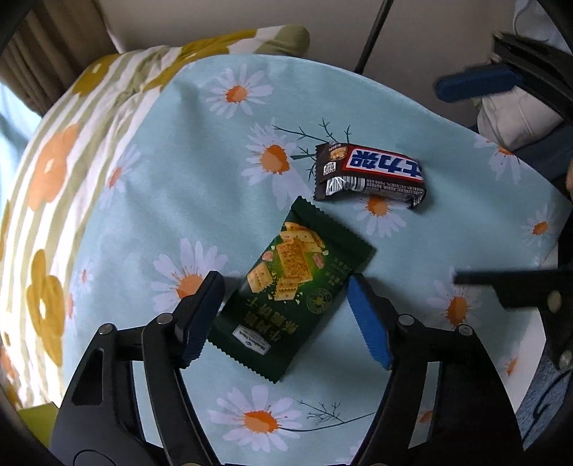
For the dark green packet at (295, 280) and the daisy cloth at (217, 162), whose distance to the camera is larger?
Answer: the daisy cloth
From this photo, how wide is the dark green packet at (295, 280) in cm?
Answer: 4.9 cm
